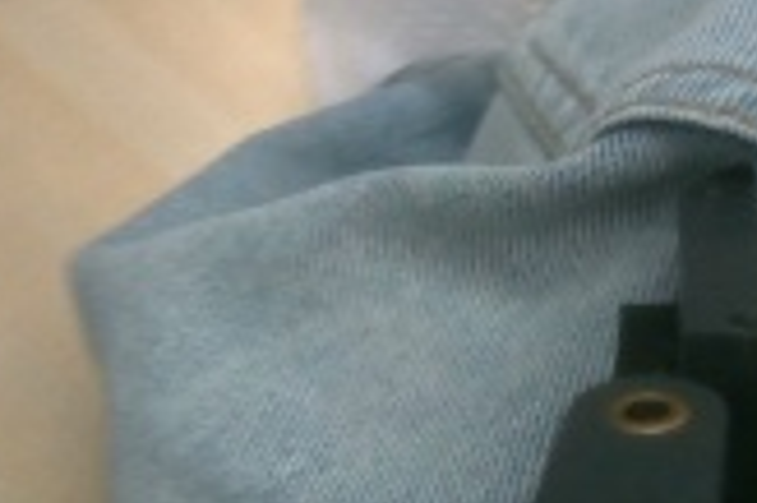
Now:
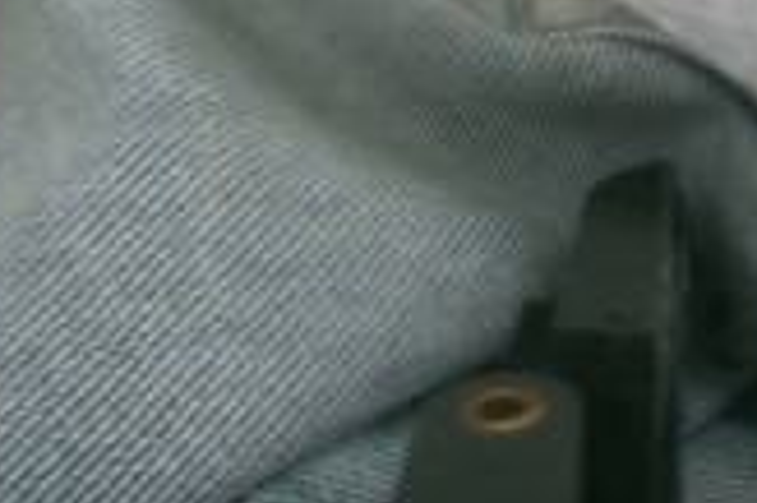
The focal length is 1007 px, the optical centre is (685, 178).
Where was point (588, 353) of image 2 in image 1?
on the gripper
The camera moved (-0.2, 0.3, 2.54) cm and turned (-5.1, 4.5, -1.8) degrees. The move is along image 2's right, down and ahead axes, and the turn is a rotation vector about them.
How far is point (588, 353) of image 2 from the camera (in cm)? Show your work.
Match in image 1: it moves with the camera, so can't triangulate
Depth ≈ 7.0 cm
